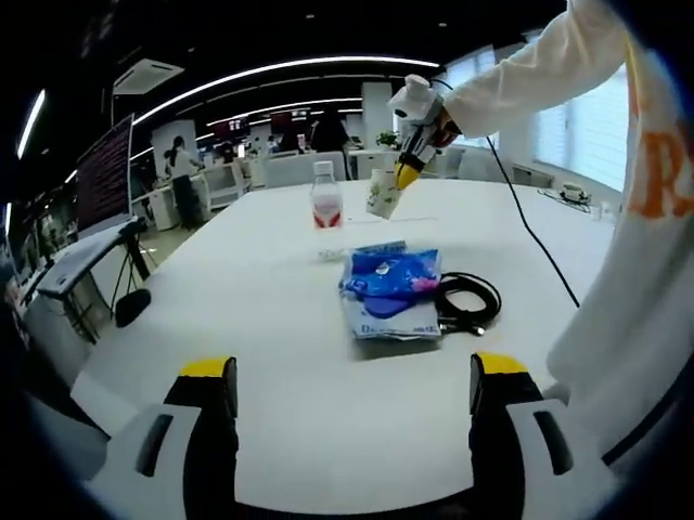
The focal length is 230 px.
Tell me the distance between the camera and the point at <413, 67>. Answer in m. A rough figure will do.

3.80

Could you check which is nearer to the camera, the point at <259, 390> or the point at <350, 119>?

point at <259, 390>

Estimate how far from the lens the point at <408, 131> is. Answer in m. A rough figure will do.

0.37

